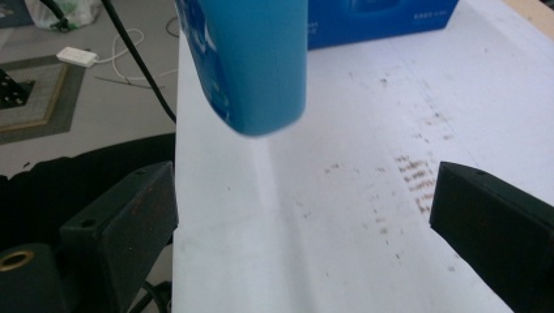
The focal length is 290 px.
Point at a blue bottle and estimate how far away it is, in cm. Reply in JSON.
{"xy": [247, 34], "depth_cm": 8.1}
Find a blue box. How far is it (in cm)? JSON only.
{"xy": [345, 21], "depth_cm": 36.8}
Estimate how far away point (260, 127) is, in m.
0.10
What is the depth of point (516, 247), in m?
0.07
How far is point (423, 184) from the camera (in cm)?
27.1
